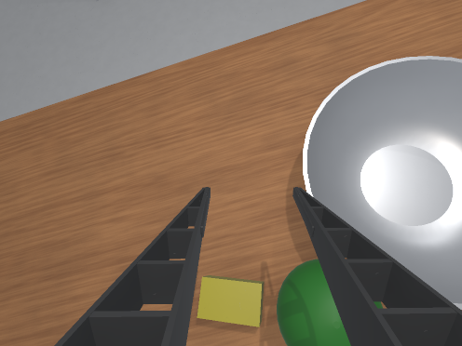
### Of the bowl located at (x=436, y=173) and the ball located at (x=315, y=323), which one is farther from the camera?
bowl

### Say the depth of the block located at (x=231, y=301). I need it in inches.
8.0

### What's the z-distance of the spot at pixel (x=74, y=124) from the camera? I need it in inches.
12.1

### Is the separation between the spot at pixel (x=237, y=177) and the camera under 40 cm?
Yes

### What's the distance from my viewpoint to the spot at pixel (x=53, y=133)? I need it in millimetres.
311

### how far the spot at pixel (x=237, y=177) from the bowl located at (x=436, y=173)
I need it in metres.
0.166

